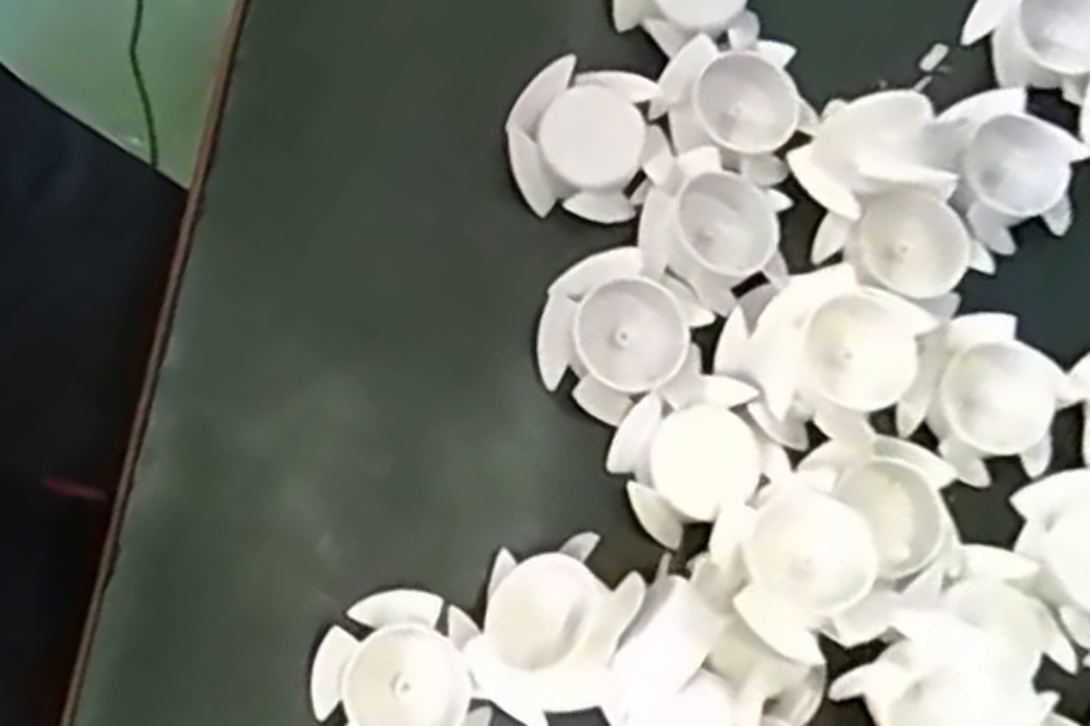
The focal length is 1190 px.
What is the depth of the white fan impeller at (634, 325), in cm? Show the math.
Opposite edges: (659, 276), (549, 391)
True size ≈ 3.8 cm
Size in pixels = √((659 − 549)² + (391 − 276)²) = 159 px
Depth = focal length × true size / size in pixels = 1190 × 3.8 / 159 = 28.4 cm
